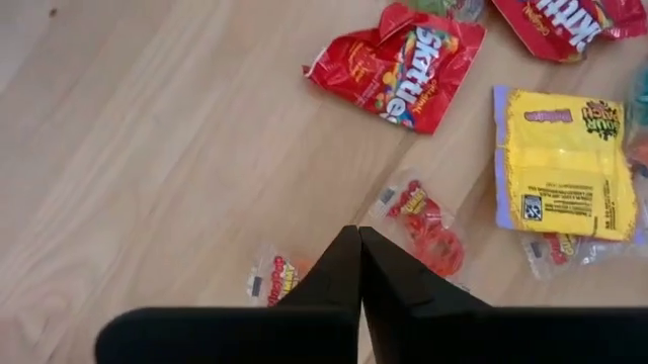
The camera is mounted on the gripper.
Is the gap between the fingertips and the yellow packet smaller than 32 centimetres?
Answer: Yes.
